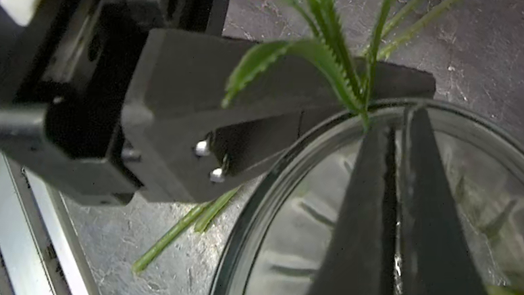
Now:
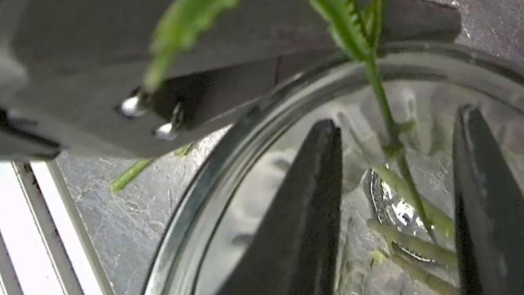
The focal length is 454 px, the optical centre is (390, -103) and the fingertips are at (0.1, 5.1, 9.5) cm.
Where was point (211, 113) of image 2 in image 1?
[250, 162]
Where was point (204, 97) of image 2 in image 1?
[245, 149]
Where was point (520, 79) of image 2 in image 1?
[478, 122]
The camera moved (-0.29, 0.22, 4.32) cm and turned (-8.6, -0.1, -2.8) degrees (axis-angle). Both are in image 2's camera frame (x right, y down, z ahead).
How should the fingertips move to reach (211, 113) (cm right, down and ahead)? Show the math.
In image 1: (250, 162)
Lens distortion: small, but non-square pixels can throw off triangulation
Estimated depth ~ 10.2 cm
Right of the camera ~ -4.0 cm
Down from the camera ~ 4.5 cm
From the fingertips = (right, down, depth) - fingertips = (-4.0, 4.5, 10.2) - (0.1, 5.1, 9.5) = (-4.1, -0.6, 0.7) cm
Between the fingers? maybe
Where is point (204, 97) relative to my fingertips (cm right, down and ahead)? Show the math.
In image 1: (245, 149)
Lens distortion: small, but non-square pixels can throw off triangulation
Estimated depth ~ 10.3 cm
Right of the camera ~ -4.2 cm
Down from the camera ~ 4.2 cm
From the fingertips = (right, down, depth) - fingertips = (-4.2, 4.2, 10.3) - (0.1, 5.1, 9.5) = (-4.3, -0.9, 0.8) cm
Between the fingers? maybe
